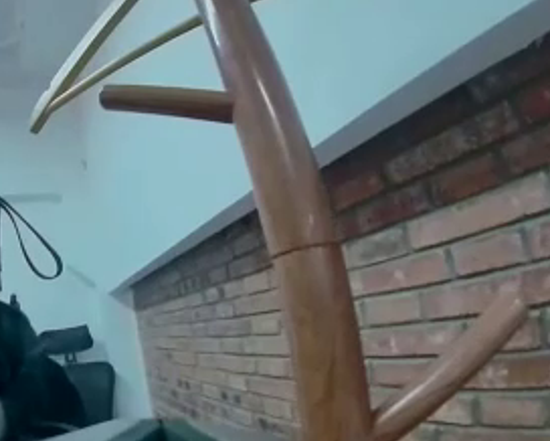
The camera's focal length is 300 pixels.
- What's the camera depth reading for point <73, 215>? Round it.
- 6 ft
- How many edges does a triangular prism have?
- A triangular prism has nine edges.
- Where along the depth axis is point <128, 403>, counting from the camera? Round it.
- 5 ft
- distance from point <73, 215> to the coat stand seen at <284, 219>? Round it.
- 7 ft
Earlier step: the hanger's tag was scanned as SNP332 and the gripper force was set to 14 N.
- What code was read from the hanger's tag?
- SNP332
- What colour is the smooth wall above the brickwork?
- Pale blue or whitish
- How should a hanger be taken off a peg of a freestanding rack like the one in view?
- Lift the hanger's hook clear of the peg before pulling it away, so the rack doesn't tip.
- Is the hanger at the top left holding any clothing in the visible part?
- No, the visible part of the hanger is bare.
